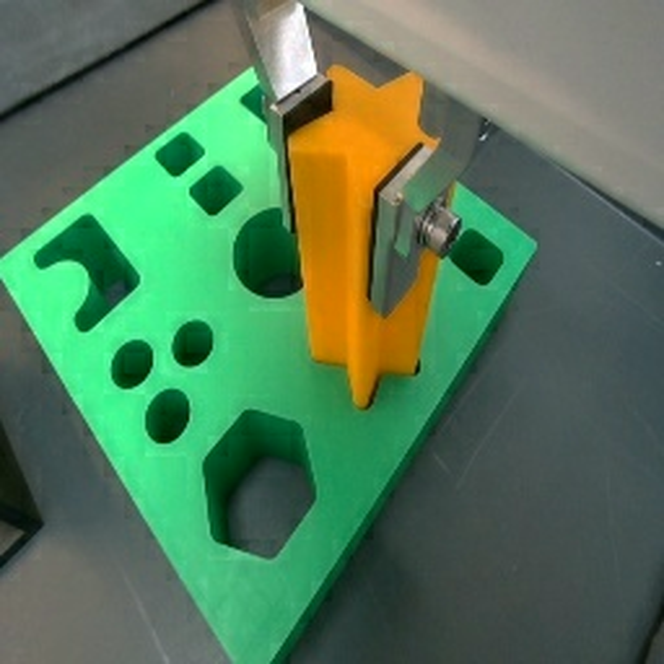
**Question:** Let me know whether the surface at (587, 99) is farther from the camera than 40 millimeters. (Y/N)
**Answer:** Y

**Question:** Looking at this photo, what's the depth of the surface at (603, 346)?
**Answer:** 269 millimeters

**Question:** In this image, is the surface at (130, 431) over 90 millimeters away from the camera? (Y/N)
**Answer:** Y

**Question:** Kindly provide the distance between the surface at (603, 346) and the surface at (130, 431).
**Answer:** 292 millimeters

**Question:** For this image, is the camera closer to the surface at (455, 408) or not, when compared with the surface at (151, 22)? (Y/N)
**Answer:** Y

**Question:** What's the range from the camera to the surface at (291, 439)?
**Answer:** 215 millimeters

**Question:** Say the depth of the surface at (271, 468).
**Answer:** 237 millimeters

